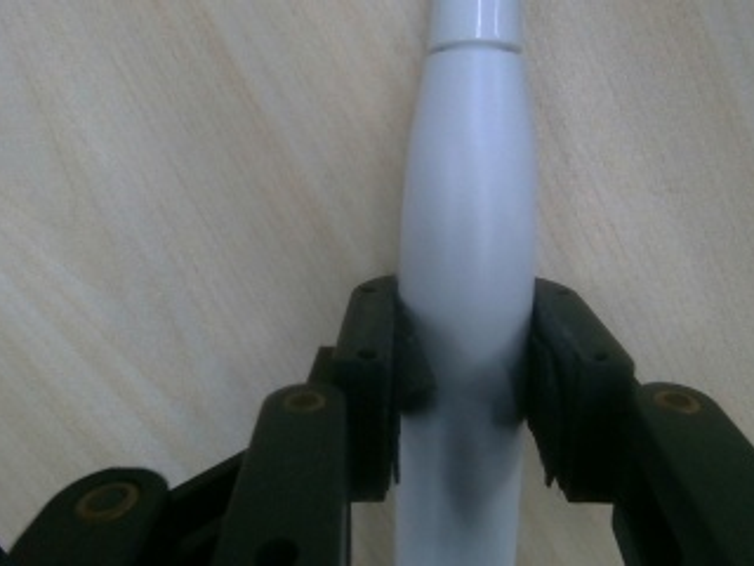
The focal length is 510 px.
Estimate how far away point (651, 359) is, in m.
0.12
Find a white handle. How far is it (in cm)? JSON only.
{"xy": [467, 237], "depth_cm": 8.2}
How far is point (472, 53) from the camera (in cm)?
7.9
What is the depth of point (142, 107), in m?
0.10
